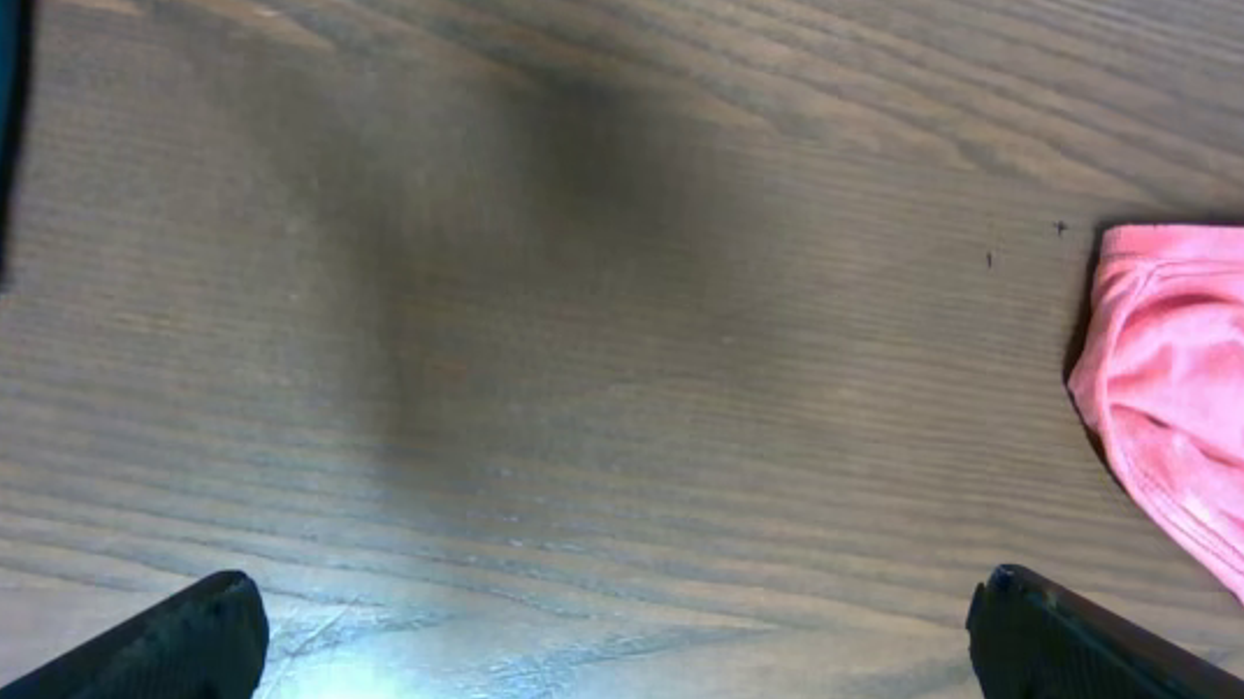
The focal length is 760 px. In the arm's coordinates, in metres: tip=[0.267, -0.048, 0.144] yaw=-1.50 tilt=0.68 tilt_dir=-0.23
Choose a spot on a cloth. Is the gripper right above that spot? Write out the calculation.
Cloth: at (1214, 372)
Going straight down, the gripper lands at: (507, 531)
Gap right in the image: about 0.280 m
Gap up in the image: about 0.060 m
Image right, in the arm's axes = (cos(yaw), sin(yaw)) = (cos(-1.50), sin(-1.50)) = (0.071, -0.997)
Image up, in the arm's axes = (-sin(yaw), cos(yaw)) = (0.997, 0.071)
Move = gap right * image right + gap up * image up = 0.280 * (0.071, -0.997) + 0.060 * (0.997, 0.071) = (0.080, -0.275) m
New position = tip + move = (0.267, -0.048) + (0.080, -0.275) = (0.347, -0.323) m
Length of the move = sqrt(0.080^2 + (-0.275)^2) = 0.286 m
Lined up (within 0.02 m)? 0.286 >= 0.02, so no
